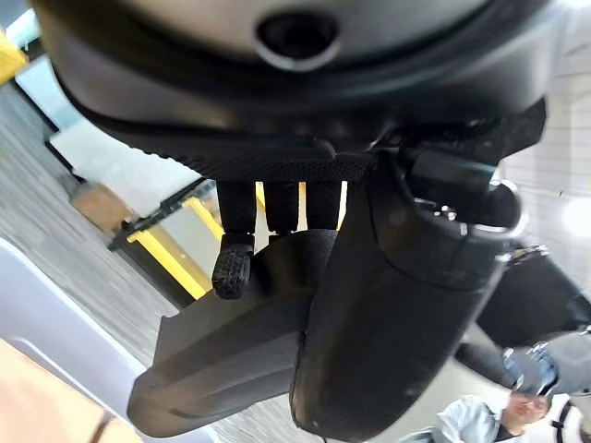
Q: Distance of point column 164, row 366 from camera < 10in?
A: Yes
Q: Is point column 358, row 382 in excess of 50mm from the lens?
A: Yes
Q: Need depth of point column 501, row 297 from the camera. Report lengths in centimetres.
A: 19.5cm
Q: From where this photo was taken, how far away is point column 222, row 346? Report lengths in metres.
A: 0.144m
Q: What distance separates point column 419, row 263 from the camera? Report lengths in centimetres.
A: 6.6cm
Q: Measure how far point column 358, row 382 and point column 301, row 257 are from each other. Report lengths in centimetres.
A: 5.4cm
